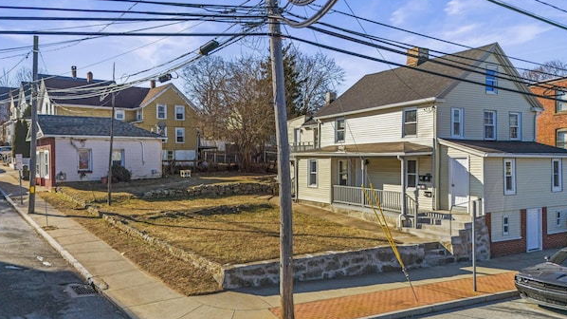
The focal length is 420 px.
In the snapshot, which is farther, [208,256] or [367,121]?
[367,121]

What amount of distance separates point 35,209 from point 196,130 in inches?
1003

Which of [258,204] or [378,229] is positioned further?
[258,204]

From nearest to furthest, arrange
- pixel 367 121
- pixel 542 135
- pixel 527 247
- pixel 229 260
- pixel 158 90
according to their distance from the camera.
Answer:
pixel 229 260 < pixel 527 247 < pixel 367 121 < pixel 542 135 < pixel 158 90

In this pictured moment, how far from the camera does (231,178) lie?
108 ft

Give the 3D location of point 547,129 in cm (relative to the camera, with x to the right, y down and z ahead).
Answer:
(2011, -227, 3240)

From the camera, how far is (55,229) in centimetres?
1532

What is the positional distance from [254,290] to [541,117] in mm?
31488

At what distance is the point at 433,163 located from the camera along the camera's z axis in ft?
63.4

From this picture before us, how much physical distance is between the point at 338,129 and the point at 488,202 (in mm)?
9936

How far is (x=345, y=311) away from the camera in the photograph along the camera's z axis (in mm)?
8888

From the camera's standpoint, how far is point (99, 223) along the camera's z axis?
53.6 ft

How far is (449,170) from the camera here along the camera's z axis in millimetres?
18774

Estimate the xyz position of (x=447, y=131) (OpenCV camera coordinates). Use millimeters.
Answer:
(7676, -1312, 19878)

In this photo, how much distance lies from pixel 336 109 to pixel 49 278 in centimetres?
1872

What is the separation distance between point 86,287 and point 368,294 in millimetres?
6731

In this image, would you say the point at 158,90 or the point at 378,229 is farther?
the point at 158,90

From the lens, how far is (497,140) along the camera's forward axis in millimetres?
21589

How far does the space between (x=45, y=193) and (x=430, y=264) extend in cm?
2250

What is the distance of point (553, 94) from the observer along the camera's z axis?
104 ft

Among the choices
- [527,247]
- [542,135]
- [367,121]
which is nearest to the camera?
[527,247]

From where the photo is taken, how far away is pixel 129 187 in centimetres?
2581

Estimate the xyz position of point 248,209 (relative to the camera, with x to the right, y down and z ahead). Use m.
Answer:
(-1.65, 2.37, 19.90)
